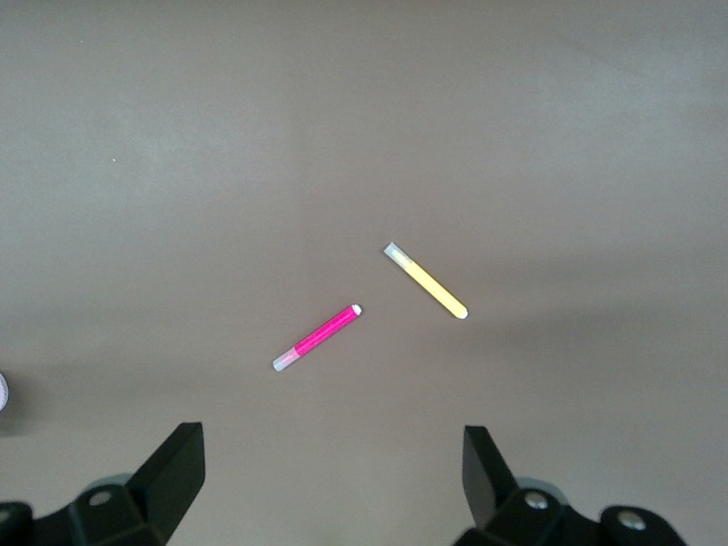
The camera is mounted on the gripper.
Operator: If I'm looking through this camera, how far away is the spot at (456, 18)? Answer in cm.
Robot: 49 cm
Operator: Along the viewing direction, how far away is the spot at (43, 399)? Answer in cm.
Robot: 58 cm
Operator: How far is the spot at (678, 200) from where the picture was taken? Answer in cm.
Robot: 54 cm
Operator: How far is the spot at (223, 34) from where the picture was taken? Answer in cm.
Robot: 50 cm
